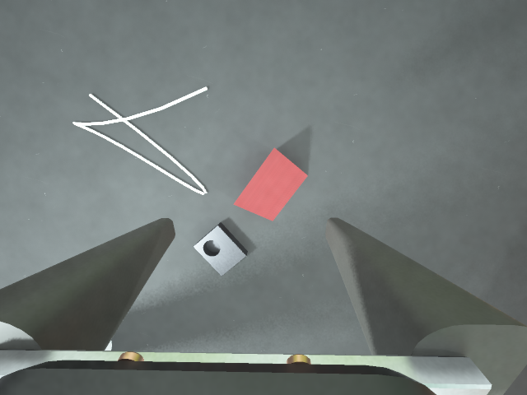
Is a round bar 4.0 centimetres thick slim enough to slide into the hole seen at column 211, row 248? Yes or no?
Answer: No.
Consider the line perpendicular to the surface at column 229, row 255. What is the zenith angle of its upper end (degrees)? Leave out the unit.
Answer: 0
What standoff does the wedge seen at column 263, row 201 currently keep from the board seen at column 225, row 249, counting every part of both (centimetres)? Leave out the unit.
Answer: 5.0
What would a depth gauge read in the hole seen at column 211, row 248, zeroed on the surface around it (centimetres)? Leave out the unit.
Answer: 1.5
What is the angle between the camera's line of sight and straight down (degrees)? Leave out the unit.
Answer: 10
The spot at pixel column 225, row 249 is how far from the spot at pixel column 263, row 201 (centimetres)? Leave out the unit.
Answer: 9.6
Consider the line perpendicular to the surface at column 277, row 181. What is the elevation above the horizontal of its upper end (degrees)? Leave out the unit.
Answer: 50
